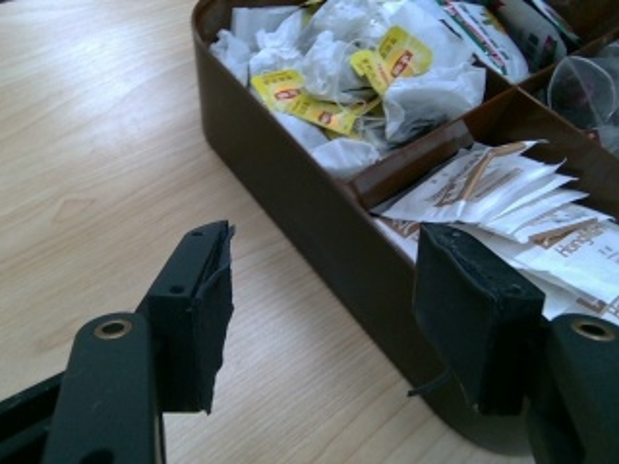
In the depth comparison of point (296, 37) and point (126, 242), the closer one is point (126, 242).
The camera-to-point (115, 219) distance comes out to twenty centimetres.
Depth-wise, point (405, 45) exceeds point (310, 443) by six centimetres.
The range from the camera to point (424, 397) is eighteen centimetres.
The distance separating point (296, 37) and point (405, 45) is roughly six centimetres.
